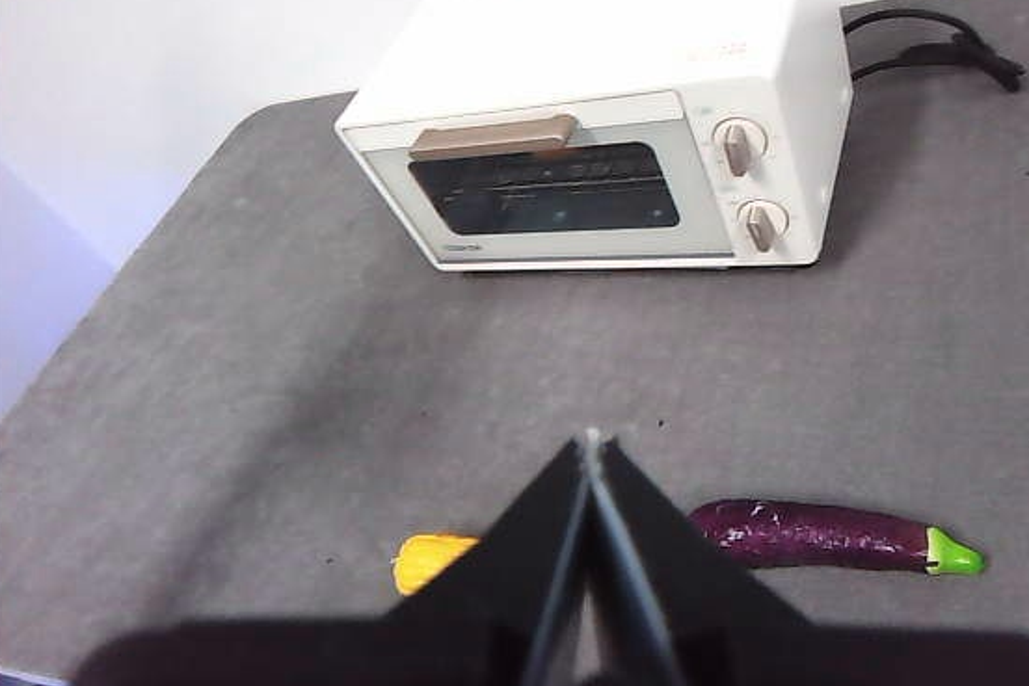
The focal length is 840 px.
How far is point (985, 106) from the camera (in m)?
0.72
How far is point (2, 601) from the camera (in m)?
0.72
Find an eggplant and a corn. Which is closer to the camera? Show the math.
Eggplant: pixel (758, 532), depth ~ 49.9 cm
Corn: pixel (427, 554), depth ~ 56.3 cm
Compare the depths: 49.9 < 56.3
Closer to the camera: eggplant
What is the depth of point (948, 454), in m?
0.53
